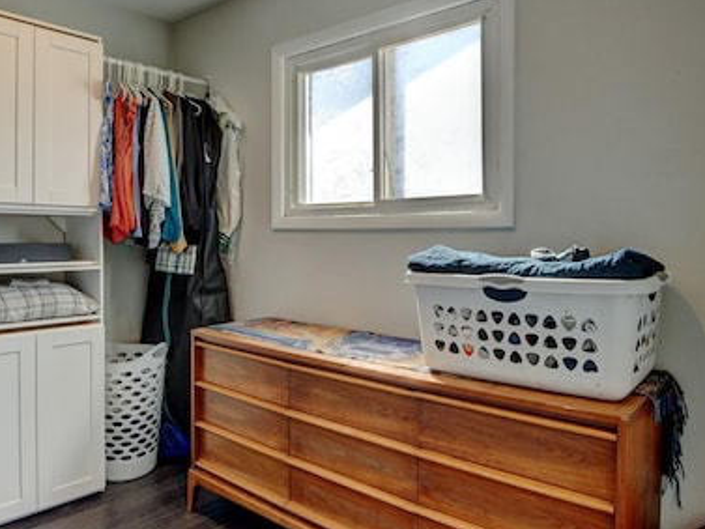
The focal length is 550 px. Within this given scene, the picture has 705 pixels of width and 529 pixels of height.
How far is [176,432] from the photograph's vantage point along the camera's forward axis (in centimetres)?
290

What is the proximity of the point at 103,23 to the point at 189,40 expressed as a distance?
47 cm

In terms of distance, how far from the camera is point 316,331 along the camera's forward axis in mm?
2349

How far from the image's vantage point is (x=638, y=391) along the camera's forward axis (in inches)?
58.9

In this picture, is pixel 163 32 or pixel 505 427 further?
pixel 163 32

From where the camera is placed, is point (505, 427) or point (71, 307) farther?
point (71, 307)

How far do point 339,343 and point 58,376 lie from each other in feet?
4.05

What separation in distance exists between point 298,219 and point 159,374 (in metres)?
1.06

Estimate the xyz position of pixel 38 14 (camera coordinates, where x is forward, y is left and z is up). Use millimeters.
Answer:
(2589, 1559, 1241)

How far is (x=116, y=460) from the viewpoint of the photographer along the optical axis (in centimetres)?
262

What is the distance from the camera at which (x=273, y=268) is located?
8.95ft

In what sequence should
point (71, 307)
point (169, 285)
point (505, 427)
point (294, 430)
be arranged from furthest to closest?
point (169, 285) → point (71, 307) → point (294, 430) → point (505, 427)

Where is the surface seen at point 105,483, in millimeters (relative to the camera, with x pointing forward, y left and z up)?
(2571, 1166, -1023)

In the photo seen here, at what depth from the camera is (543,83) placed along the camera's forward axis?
1875mm

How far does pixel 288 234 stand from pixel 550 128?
4.22 ft

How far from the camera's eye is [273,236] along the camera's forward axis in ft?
8.92

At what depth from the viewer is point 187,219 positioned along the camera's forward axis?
2.67 meters

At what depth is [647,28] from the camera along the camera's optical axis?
5.48ft

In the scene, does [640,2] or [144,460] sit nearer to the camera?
[640,2]

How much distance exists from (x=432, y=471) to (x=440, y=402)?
21 centimetres

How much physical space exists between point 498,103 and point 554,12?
1.10 feet

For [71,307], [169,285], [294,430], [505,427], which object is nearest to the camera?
[505,427]

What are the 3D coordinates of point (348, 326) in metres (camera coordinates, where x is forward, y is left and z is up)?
(2.42, 0.02, -0.27)
